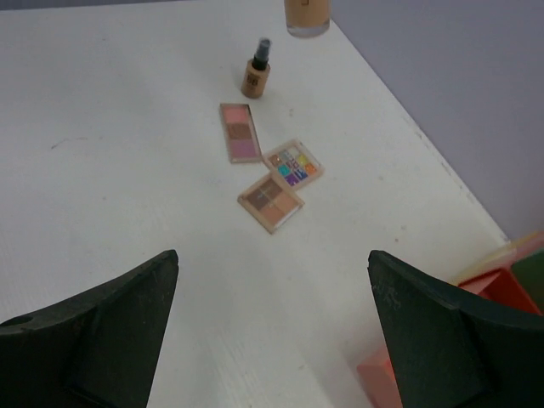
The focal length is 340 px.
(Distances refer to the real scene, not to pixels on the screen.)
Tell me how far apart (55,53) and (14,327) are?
55.1cm

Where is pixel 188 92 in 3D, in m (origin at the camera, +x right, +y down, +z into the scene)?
(-0.136, -0.177, 0.515)

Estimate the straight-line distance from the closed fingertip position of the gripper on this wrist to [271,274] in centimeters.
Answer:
27.3

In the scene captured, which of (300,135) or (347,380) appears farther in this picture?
(300,135)

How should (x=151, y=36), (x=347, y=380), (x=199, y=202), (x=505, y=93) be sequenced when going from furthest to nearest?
(x=151, y=36) → (x=505, y=93) → (x=199, y=202) → (x=347, y=380)

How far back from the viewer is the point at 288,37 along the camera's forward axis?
0.65 metres

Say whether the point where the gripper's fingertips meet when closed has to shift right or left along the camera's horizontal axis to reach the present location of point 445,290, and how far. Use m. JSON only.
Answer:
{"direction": "right", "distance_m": 0.051}

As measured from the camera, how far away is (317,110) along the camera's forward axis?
574 millimetres

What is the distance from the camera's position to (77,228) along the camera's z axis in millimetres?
376

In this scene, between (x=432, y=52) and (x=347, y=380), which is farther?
(x=432, y=52)

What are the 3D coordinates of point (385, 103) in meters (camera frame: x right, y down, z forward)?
(0.209, -0.197, 0.635)

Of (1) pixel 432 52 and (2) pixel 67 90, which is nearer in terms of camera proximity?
(2) pixel 67 90

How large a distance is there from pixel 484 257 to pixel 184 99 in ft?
1.73

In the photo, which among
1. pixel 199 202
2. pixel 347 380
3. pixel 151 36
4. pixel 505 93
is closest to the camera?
pixel 347 380

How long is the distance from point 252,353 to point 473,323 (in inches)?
13.06

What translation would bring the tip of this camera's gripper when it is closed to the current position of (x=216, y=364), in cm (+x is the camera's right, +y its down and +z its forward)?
(-6.1, 14.3, 20.2)

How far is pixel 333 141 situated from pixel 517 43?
0.28 meters

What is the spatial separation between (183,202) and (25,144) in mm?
202

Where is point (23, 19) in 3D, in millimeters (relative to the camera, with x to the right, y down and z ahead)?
(-376, -279, 494)

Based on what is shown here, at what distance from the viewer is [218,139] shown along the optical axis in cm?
48.8

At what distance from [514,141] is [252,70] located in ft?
1.36

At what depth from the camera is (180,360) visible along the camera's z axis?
34.3cm

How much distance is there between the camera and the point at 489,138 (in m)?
0.53

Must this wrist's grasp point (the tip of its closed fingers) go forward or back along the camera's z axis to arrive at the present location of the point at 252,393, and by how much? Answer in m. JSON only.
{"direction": "forward", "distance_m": 0.199}

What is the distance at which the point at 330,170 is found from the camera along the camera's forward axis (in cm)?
52.0

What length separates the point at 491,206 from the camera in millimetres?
568

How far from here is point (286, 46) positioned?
63.3 cm
